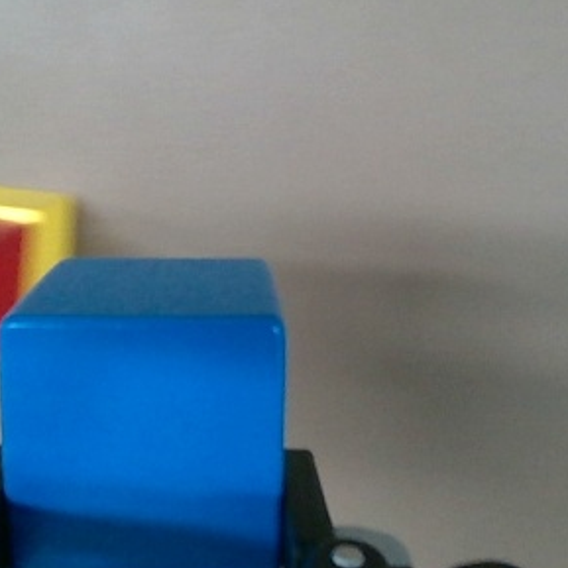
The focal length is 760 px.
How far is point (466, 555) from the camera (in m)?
0.358
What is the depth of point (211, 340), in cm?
12.5
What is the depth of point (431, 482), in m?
0.354
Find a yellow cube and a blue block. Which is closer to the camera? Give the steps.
Yellow cube: at (48, 213), depth ≈ 32.3 cm
Blue block: at (138, 364), depth ≈ 12.5 cm
Depths: 12.5 < 32.3
Closer to the camera: blue block
